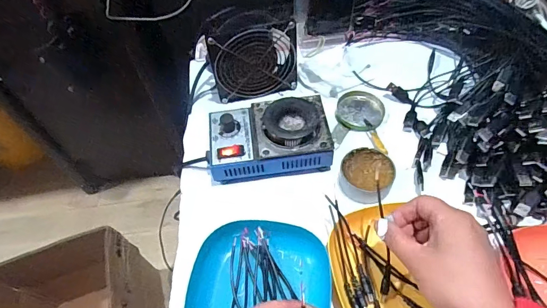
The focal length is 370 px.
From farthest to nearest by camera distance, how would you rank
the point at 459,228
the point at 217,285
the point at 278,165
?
the point at 278,165 > the point at 217,285 > the point at 459,228

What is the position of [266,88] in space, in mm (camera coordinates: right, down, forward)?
(-11, -97, 554)

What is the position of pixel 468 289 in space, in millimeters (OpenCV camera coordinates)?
(142, 99, 272)

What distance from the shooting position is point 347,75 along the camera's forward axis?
566mm

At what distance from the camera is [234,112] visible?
0.493 m

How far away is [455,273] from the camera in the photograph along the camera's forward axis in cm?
28.0

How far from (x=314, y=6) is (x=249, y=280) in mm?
420

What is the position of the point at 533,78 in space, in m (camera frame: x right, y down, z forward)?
(0.314, -0.091, 0.452)

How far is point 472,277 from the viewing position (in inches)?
10.83

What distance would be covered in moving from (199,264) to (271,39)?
30.6 centimetres

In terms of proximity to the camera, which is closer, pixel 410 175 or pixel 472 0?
pixel 410 175

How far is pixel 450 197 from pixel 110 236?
60.0 cm

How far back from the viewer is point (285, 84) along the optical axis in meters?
0.555

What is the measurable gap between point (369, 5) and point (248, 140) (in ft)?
1.091

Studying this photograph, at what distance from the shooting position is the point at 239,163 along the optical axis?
449 mm

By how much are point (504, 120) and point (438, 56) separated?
0.663 feet

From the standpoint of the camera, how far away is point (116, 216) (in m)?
1.009

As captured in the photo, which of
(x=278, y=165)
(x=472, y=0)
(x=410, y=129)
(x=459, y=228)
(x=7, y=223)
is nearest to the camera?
(x=459, y=228)

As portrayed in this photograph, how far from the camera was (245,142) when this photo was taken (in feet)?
1.516

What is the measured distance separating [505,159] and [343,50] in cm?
28.6

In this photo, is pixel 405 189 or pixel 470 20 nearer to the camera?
pixel 405 189

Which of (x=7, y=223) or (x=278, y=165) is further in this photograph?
(x=7, y=223)

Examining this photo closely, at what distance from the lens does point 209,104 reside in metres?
0.559
